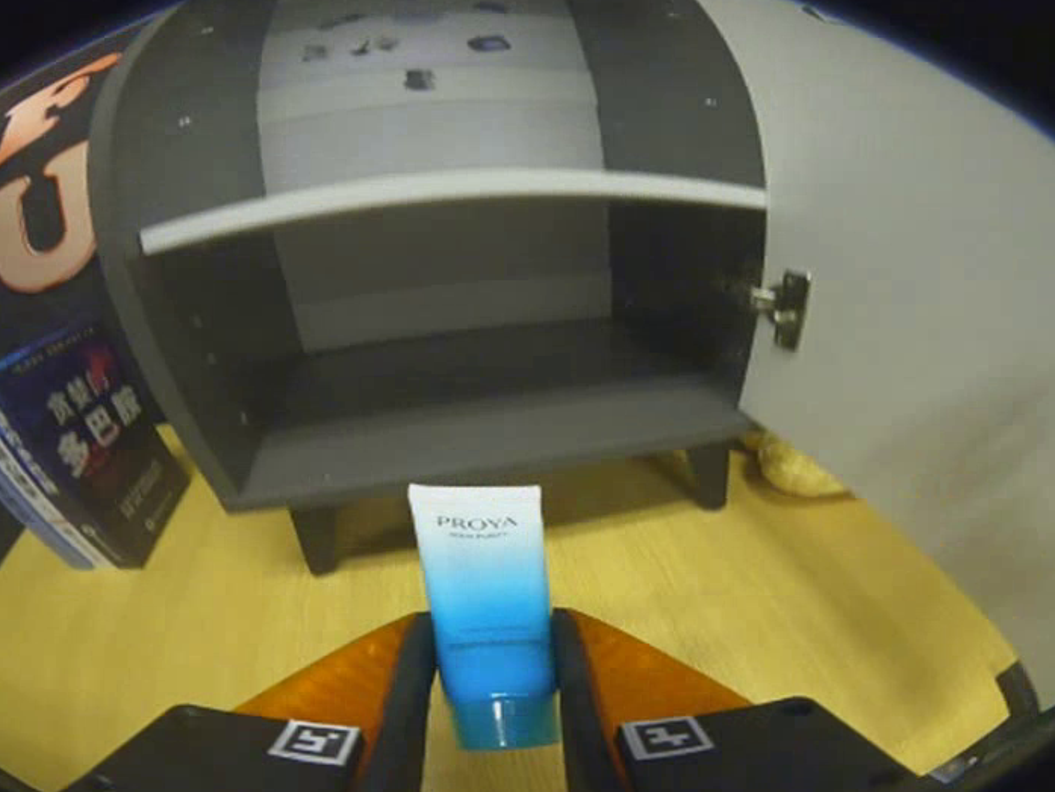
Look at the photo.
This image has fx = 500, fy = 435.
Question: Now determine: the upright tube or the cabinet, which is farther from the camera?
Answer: the cabinet

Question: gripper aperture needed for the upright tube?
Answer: about 36 millimeters

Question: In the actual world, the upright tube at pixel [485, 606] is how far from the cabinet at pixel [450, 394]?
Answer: about 382 millimeters

